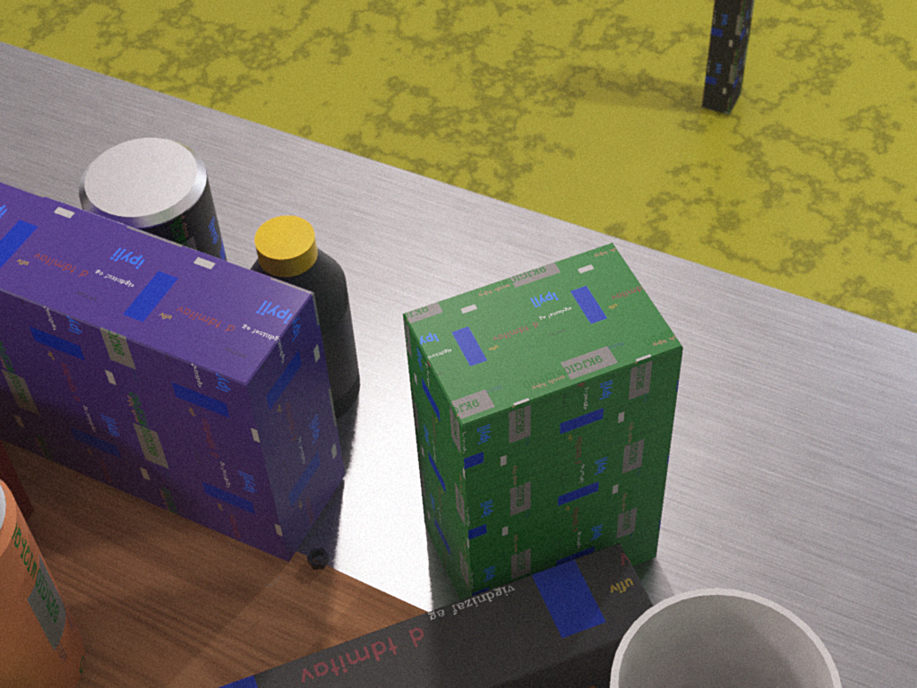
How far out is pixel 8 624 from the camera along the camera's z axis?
62.9 cm

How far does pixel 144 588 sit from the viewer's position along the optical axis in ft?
2.425

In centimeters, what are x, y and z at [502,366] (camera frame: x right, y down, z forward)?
(1.8, 0.9, 60.8)

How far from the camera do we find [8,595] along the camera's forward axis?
61.9 cm

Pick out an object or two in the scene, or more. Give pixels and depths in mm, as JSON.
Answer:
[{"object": "box", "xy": [543, 419], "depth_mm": 609}]

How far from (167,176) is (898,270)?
151.7cm

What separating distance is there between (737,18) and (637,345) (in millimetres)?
1628

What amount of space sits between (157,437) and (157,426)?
10 mm

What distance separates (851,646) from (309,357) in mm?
294

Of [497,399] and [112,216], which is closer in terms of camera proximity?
[497,399]

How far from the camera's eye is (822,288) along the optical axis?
2.045 m

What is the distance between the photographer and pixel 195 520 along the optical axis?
0.760m

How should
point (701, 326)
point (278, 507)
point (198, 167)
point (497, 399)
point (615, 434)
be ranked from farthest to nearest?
1. point (701, 326)
2. point (198, 167)
3. point (278, 507)
4. point (615, 434)
5. point (497, 399)

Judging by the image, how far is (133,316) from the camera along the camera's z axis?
65.8 centimetres

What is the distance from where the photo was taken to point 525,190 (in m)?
2.190

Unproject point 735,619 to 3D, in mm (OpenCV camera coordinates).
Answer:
(117, 116, 619)

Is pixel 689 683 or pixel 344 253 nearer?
pixel 689 683

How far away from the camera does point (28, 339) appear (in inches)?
27.41
